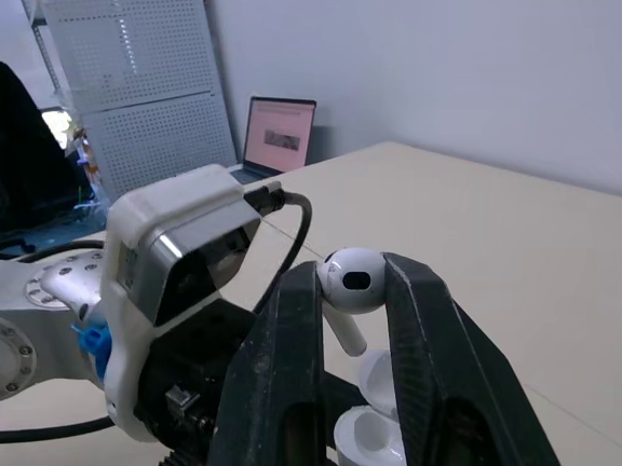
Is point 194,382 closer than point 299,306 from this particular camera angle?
No

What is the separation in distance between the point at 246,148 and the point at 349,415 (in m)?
1.155

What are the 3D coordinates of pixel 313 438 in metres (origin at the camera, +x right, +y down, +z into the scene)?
(0.000, 0.030, 0.062)

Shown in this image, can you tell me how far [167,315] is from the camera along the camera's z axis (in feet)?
0.487

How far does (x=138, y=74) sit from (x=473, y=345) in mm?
1236

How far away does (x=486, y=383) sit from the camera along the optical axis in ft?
0.203

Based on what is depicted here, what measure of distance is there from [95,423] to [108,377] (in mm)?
57

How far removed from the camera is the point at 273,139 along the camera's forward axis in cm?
112.4

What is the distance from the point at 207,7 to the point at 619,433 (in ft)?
4.499

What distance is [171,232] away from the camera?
0.126 m

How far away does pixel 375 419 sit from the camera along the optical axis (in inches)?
4.43

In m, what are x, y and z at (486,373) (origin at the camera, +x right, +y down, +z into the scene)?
(0.027, 0.021, 0.063)

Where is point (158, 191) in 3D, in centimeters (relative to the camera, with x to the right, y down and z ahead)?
(-4.9, -1.3, 13.4)

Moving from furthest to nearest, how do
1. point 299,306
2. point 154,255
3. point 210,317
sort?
point 210,317
point 154,255
point 299,306

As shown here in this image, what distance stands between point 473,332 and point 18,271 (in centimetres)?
23.0

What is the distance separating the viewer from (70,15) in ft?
3.240

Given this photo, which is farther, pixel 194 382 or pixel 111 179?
pixel 111 179

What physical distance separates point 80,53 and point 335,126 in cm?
64.3

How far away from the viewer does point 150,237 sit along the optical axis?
125 mm

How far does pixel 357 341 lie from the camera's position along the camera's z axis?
122 mm

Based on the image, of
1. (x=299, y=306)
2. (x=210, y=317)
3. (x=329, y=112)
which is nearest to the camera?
(x=299, y=306)

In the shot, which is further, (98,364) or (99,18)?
(99,18)

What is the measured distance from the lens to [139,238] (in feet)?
0.410
